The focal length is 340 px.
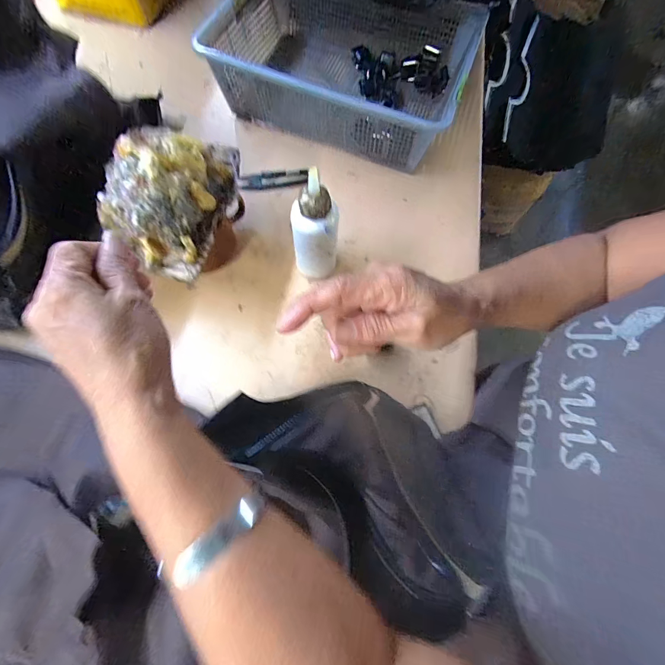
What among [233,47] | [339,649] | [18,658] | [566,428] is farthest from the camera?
[233,47]

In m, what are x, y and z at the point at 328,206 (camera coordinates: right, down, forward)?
(-0.004, -0.112, 0.305)

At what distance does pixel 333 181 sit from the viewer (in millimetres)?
446

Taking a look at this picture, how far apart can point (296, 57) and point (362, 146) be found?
0.184 meters

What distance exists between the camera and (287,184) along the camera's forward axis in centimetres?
43.7

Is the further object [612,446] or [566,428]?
[566,428]

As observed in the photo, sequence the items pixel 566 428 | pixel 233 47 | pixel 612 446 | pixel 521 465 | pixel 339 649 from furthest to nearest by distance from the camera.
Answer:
1. pixel 233 47
2. pixel 521 465
3. pixel 566 428
4. pixel 612 446
5. pixel 339 649

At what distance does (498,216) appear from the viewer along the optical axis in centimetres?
120.7

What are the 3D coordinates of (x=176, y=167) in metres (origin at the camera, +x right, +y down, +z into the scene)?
(-0.136, -0.144, 0.298)

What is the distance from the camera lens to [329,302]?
0.622 ft

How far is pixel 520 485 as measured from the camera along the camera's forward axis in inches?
8.61

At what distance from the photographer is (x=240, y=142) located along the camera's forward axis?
18.23 inches

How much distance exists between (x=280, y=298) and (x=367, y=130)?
25.3 cm

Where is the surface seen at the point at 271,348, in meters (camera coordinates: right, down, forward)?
(-0.066, 0.017, 0.372)

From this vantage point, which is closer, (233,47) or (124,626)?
(124,626)

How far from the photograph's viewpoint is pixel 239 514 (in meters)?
0.173

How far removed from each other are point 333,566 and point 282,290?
0.280m

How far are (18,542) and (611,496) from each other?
0.435 meters

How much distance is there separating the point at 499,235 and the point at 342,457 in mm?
1304

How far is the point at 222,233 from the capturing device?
40.1 cm

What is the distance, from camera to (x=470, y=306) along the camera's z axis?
0.225 meters

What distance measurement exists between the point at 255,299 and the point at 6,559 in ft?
1.027
